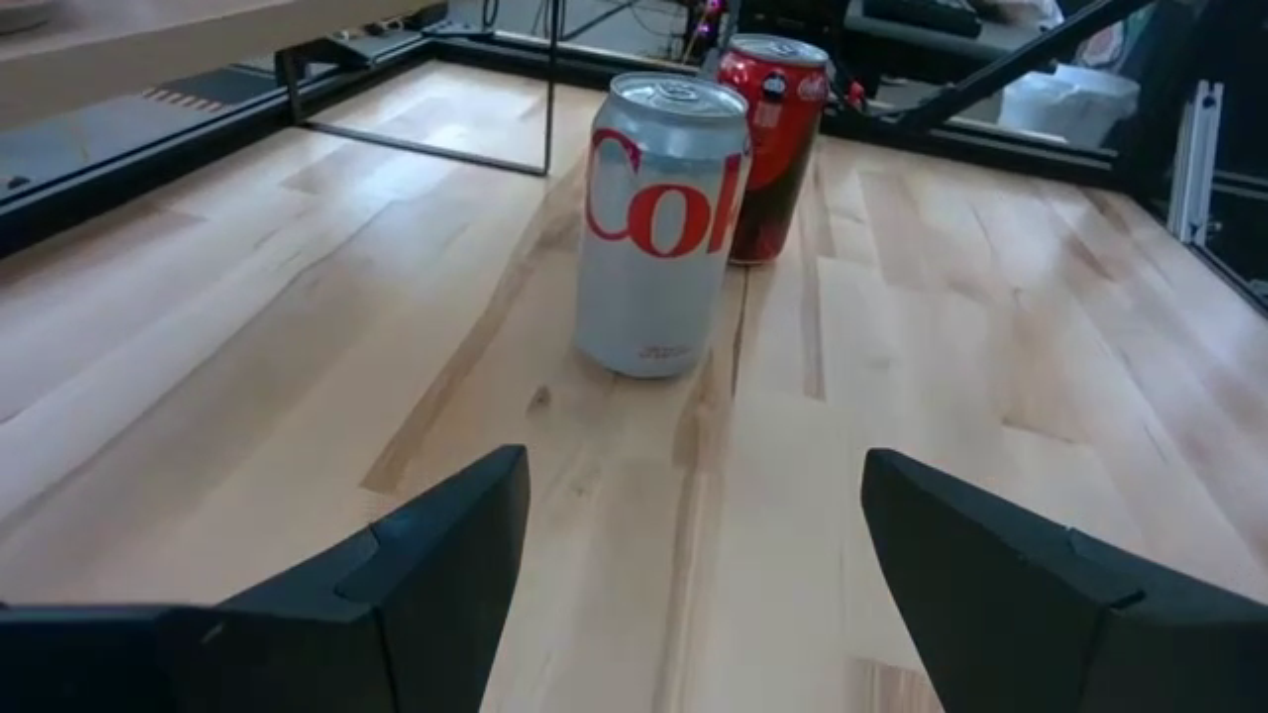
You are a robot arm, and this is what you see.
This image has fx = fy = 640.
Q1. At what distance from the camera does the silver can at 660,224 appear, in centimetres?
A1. 25.0 cm or so.

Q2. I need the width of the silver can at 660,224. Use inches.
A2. Somewhere near 2.3 in.

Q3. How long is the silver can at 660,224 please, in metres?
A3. My estimate is 0.129 m.

